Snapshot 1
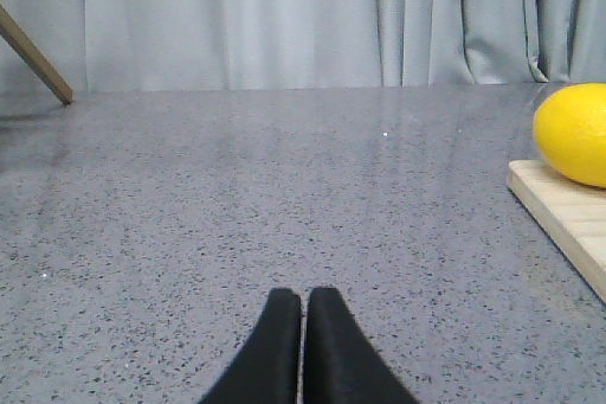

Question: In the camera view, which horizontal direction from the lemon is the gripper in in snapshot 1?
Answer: Left

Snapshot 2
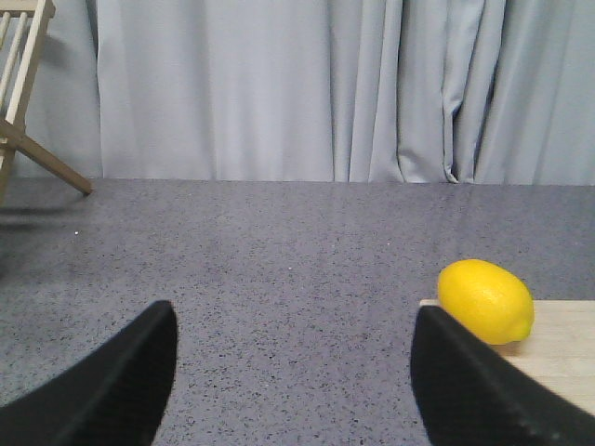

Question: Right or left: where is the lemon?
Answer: Right

